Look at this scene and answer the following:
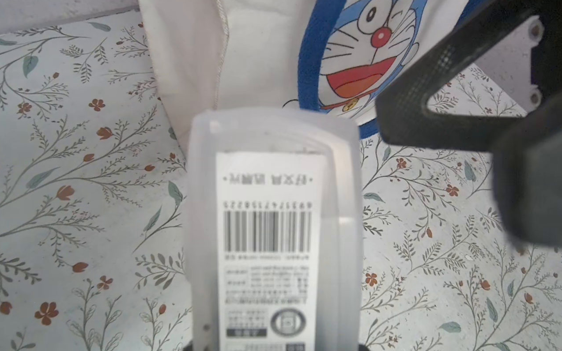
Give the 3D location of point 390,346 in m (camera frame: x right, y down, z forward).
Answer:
(0.106, 0.156, 0.279)

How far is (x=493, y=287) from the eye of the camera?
33.3 cm

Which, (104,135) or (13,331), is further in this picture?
(104,135)

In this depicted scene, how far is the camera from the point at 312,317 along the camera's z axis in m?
0.07

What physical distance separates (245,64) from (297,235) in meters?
0.16

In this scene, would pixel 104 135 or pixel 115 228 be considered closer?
pixel 115 228

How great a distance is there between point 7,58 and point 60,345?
0.31m

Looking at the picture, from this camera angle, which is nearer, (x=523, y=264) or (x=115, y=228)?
(x=115, y=228)

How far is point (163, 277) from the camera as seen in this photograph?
0.882ft

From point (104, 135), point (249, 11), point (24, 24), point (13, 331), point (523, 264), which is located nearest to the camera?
point (249, 11)

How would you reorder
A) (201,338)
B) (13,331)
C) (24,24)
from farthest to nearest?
(24,24) → (13,331) → (201,338)

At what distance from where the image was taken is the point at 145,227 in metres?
0.29

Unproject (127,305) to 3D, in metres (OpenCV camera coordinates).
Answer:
(-0.133, 0.106, 0.252)

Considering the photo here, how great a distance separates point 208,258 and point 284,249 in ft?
0.06

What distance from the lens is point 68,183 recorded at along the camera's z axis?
29.3cm

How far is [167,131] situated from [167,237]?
0.394 ft

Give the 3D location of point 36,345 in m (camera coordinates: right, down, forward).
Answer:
(-0.192, 0.126, 0.227)

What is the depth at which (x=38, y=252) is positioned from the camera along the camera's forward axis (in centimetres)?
25.9

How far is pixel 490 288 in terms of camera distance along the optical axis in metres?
0.33

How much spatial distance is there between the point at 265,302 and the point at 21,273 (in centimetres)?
28.2

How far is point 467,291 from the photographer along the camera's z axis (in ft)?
1.06

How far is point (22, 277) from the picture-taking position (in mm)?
248

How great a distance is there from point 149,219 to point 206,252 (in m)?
0.24
